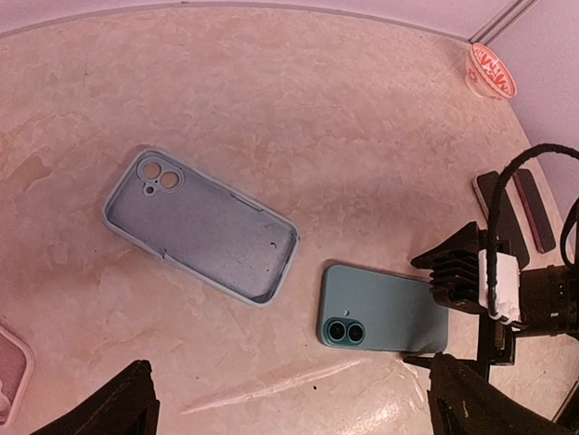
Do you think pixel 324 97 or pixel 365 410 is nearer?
pixel 365 410

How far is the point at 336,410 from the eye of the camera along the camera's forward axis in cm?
24.0

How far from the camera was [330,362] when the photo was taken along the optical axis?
253mm

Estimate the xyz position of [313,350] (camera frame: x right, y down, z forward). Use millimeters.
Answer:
(19, 108, 252)

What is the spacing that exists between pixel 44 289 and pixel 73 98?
0.568 feet

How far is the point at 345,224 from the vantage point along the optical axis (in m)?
0.301

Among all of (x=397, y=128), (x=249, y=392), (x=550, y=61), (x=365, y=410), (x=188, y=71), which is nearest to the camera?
(x=249, y=392)

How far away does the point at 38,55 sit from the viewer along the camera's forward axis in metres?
0.244

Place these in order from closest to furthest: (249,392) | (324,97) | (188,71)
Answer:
(249,392) < (188,71) < (324,97)

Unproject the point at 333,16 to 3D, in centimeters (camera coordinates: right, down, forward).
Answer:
(6.4, -29.1, 41.3)

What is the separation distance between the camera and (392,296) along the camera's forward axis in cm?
29.0

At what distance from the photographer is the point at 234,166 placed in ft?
0.923

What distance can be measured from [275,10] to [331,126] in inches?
7.57

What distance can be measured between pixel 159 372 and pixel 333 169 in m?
0.237

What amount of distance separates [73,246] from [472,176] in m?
0.465

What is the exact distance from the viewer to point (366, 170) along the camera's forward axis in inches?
13.08

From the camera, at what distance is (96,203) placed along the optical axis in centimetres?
22.9

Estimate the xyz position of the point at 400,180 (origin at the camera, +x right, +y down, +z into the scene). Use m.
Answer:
(0.122, -0.040, 0.346)

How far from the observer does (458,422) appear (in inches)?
2.94

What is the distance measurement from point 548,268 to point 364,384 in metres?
0.184

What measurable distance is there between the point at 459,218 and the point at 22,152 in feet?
1.530

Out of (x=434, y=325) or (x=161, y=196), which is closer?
(x=161, y=196)

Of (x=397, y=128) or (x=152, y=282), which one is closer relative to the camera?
(x=152, y=282)
